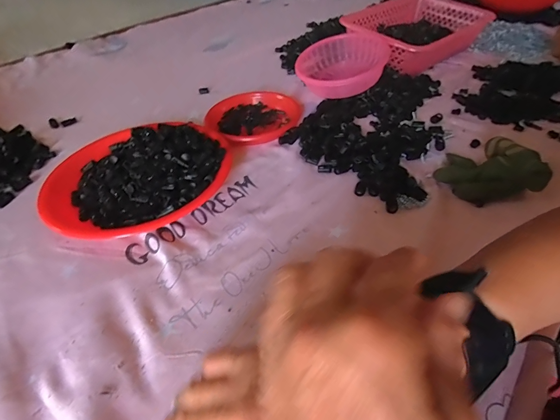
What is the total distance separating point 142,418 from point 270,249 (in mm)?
202

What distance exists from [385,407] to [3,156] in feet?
2.051

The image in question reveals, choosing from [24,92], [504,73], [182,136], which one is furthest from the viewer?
[24,92]

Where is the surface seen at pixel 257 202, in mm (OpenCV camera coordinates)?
(-30, -10, 449)

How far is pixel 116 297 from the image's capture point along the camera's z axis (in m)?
0.353

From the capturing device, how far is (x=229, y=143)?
0.509 m

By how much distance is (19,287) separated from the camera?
1.237 feet

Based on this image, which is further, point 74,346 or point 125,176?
point 125,176

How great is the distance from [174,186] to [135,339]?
20.0cm

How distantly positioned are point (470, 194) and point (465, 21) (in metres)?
0.539

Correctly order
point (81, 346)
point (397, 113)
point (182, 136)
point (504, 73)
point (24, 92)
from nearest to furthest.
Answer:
point (81, 346) → point (182, 136) → point (397, 113) → point (504, 73) → point (24, 92)

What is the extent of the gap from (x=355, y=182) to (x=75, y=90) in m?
0.634

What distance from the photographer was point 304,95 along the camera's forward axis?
66.1 centimetres

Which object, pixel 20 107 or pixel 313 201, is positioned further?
pixel 20 107

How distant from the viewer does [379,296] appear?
0.428 feet

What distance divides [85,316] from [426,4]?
3.047 ft

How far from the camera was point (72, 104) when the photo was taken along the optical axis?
680 mm

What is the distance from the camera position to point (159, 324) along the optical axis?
33.6 cm

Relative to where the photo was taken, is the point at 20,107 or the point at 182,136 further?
the point at 20,107

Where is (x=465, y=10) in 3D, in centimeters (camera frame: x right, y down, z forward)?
(41.1, -44.2, 74.5)

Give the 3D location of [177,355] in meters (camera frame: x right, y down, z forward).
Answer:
(-0.095, 0.136, 0.313)

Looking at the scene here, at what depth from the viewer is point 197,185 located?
0.434 meters

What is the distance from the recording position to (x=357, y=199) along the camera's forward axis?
1.470 feet
